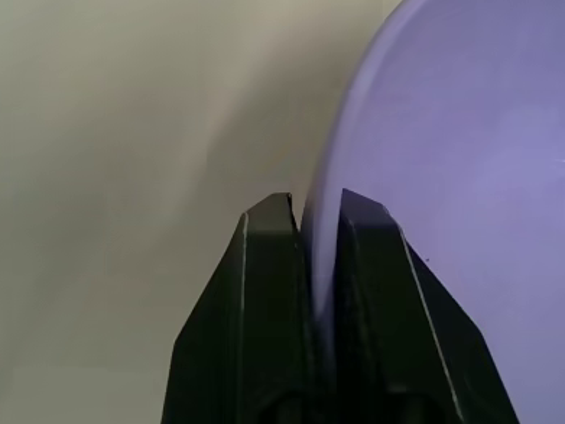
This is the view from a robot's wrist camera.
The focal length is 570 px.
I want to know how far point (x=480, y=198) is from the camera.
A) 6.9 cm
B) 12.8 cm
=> B
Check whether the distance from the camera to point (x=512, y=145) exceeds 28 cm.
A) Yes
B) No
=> B
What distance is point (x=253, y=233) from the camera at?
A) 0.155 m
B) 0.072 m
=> B
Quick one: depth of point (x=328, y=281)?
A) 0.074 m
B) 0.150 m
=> A
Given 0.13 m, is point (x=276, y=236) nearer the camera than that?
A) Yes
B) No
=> A
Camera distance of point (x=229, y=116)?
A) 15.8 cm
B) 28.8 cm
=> A
